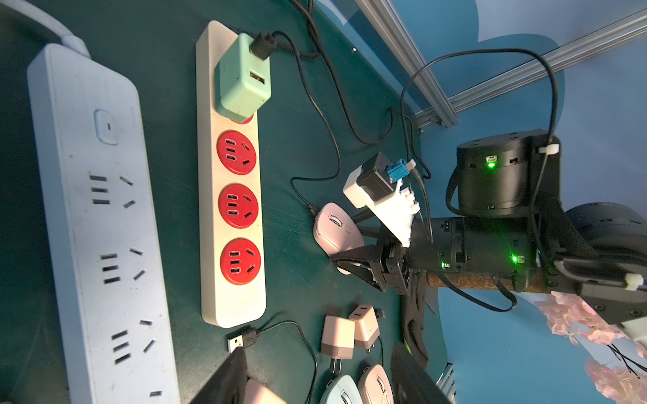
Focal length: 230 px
- Going from the bottom of the image toward the top, which do you get to later: the green charger or the mouse?
A: the mouse
B: the green charger
- B
- From the camera's view, to which side is the gripper displaced from the beige power strip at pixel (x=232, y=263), left or right?
A: left
B: right
- B
- Suppose one were moved onto the camera's line of sight to the other, both keeping their distances. Which of the green charger or the mouse would do the blocking?
A: the green charger
B: the mouse
- A
- Would the green charger survive a crop that discards everything to the right of the gripper?
A: yes
B: no
- A
- If a background remover erased everything farther away than the nearer of the beige power strip and the mouse, would the beige power strip be erased?
A: no
B: yes
- A
